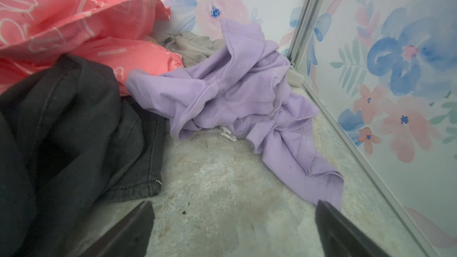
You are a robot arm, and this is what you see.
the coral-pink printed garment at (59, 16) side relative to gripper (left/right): left
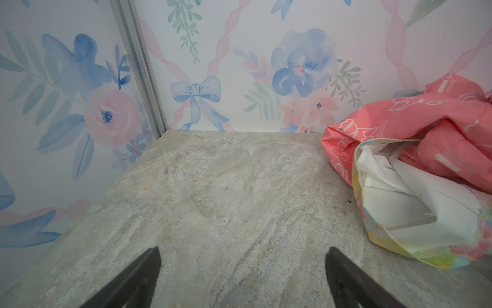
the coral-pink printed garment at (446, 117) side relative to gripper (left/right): right
